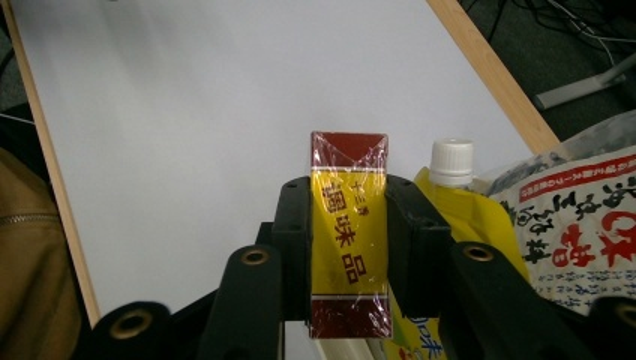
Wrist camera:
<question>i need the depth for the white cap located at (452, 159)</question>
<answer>Its depth is about 15.6 cm.</answer>
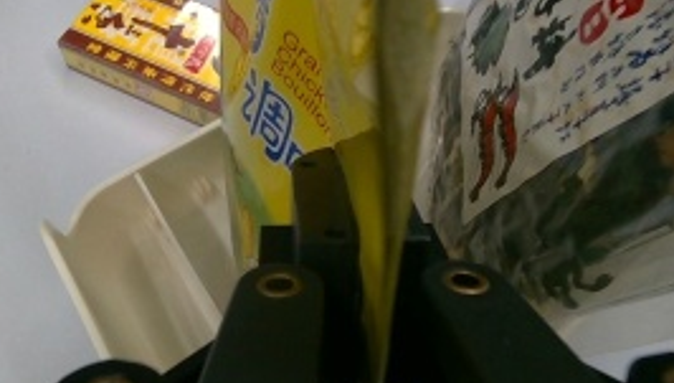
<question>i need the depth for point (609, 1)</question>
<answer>Its depth is about 14.7 cm.</answer>
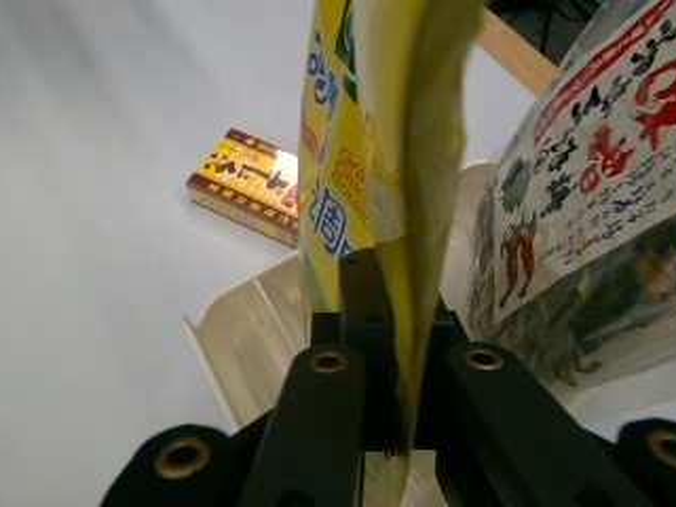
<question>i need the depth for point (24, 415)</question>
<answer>Its depth is about 25.8 cm.</answer>
